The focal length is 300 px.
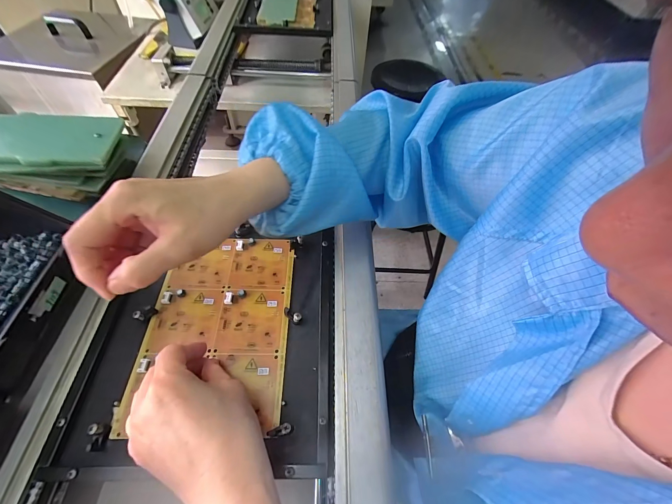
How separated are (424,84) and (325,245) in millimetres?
1249

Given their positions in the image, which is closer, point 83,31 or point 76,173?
point 76,173

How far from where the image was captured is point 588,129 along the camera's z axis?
18.9cm

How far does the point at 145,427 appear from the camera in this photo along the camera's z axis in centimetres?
18.5

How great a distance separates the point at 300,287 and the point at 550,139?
0.26 meters

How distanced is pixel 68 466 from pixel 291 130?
0.33m

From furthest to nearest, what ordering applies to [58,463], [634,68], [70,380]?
[70,380] → [58,463] → [634,68]

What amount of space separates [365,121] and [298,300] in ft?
0.66

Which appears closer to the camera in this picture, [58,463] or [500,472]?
[500,472]

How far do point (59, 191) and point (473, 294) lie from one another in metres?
0.50

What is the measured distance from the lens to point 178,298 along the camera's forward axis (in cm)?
32.6

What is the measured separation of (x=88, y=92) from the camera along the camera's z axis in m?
0.88

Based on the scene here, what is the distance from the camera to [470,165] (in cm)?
26.8

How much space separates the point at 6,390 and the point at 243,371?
191 mm

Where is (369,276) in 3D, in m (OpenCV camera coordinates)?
(0.038, 0.028, 0.334)

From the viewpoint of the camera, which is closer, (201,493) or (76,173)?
(201,493)

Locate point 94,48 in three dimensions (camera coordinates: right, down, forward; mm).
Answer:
(-794, -669, 974)

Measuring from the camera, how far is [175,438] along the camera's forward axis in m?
0.18

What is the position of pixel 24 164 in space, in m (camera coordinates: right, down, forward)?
(-0.364, -0.102, 0.347)

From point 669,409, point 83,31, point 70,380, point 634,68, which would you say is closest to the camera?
point 669,409

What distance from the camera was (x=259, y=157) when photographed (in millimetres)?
261

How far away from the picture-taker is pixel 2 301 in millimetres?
269

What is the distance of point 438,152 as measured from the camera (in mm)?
291
